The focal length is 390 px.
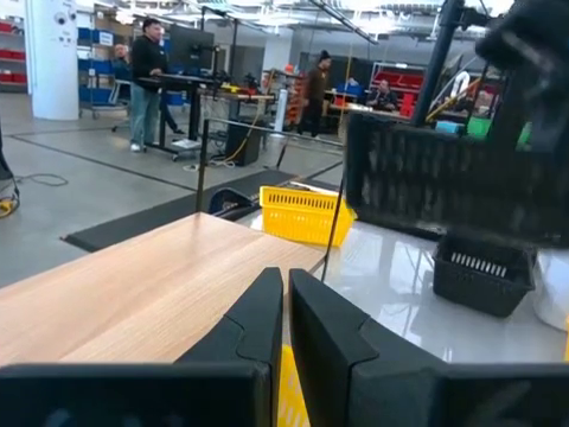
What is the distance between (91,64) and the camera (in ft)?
12.80

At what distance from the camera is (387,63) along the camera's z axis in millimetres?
3985

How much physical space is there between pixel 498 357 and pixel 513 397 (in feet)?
1.70

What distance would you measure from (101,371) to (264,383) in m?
0.01

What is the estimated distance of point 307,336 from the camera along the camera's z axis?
0.08 meters

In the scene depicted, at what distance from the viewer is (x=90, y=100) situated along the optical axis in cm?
399.1

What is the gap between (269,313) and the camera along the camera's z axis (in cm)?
7.5

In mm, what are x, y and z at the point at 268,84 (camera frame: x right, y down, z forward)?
(-171, -1292, 3870)

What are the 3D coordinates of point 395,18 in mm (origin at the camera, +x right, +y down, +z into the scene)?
(1072, -1907, 3858)

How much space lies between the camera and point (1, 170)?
2195mm

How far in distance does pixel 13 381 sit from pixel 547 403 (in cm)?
4.9

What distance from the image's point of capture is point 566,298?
51.3 centimetres

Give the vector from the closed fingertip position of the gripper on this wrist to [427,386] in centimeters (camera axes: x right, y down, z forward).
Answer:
(1.4, -0.3, -7.0)

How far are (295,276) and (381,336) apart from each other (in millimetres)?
34

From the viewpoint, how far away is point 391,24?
387.3cm

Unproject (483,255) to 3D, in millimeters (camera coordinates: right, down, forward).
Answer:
(311, 67, 630)

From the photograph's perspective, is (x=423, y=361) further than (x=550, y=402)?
Yes

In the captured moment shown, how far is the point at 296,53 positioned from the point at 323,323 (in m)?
4.34

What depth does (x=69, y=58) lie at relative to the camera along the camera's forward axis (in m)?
3.58

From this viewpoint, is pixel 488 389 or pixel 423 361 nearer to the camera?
pixel 488 389

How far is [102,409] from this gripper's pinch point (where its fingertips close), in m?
0.08

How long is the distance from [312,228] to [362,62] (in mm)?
3736
